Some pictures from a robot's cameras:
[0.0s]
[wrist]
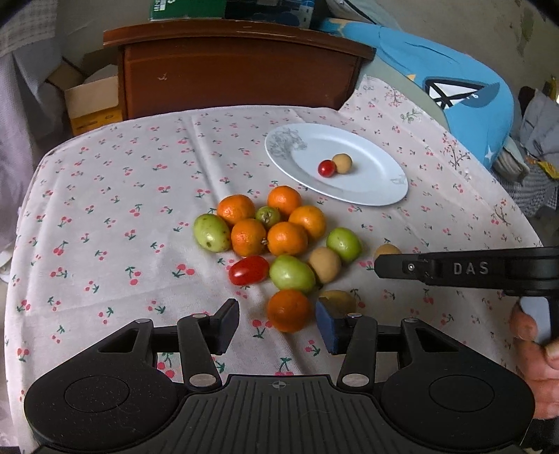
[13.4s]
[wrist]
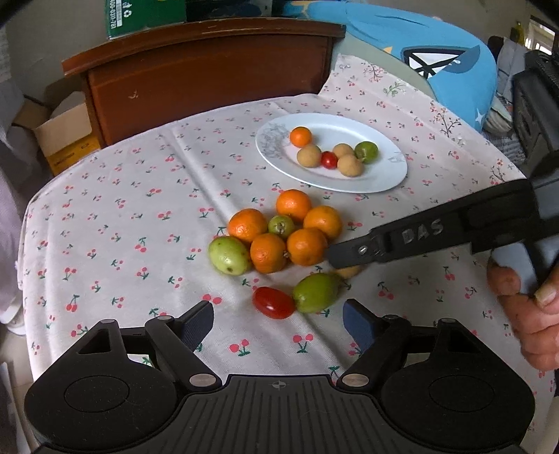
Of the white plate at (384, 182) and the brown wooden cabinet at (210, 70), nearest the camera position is the white plate.
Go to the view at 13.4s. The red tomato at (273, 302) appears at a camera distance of 18.0 cm.
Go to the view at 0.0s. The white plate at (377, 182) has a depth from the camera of 33.1 cm.
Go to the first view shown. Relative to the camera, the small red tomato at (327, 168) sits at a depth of 30.3 cm.
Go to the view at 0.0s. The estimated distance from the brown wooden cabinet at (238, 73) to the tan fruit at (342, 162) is 24.9 cm.
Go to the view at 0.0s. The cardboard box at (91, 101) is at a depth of 37.3 cm.
